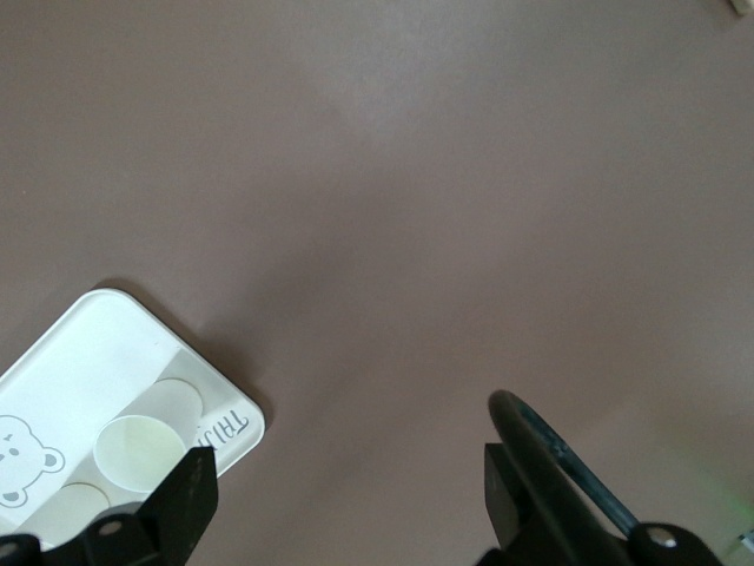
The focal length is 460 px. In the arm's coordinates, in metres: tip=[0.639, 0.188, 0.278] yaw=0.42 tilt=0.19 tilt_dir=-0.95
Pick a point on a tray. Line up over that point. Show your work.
Tray: at (70, 354)
Going straight down, the gripper lands at: (353, 261)
Error right in the picture ≈ -0.274 m
Error up in the picture ≈ -0.084 m
Picture right, in the arm's axes = (cos(yaw), sin(yaw)) = (cos(0.42), sin(0.42)) = (0.913, 0.408)
Picture up, in the arm's axes = (-sin(yaw), cos(yaw)) = (-0.408, 0.913)
Move = error right × picture right + error up × picture up = -0.274 × (0.913, 0.408) + (-0.084) × (-0.408, 0.913) = (-0.216, -0.188) m
New position = tip + move = (0.639, 0.188) + (-0.216, -0.188) = (0.423, 0.000) m
Distance to move = √((-0.216)² + (-0.188)²) = 0.286 m
Lined up already (within 0.02 m)? 0.286 ≥ 0.02, so no
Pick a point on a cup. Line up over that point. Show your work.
Cup: at (141, 451)
Going straight down, the gripper lands at: (353, 261)
Error right in the picture ≈ -0.184 m
Error up in the picture ≈ -0.142 m
Picture right, in the arm's axes = (cos(yaw), sin(yaw)) = (cos(0.42), sin(0.42)) = (0.913, 0.408)
Picture up, in the arm's axes = (-sin(yaw), cos(yaw)) = (-0.408, 0.913)
Move = error right × picture right + error up × picture up = -0.184 × (0.913, 0.408) + (-0.142) × (-0.408, 0.913) = (-0.110, -0.205) m
New position = tip + move = (0.639, 0.188) + (-0.110, -0.205) = (0.529, -0.017) m
Distance to move = √((-0.110)² + (-0.205)²) = 0.233 m
Lined up already (within 0.02 m)? 0.233 ≥ 0.02, so no
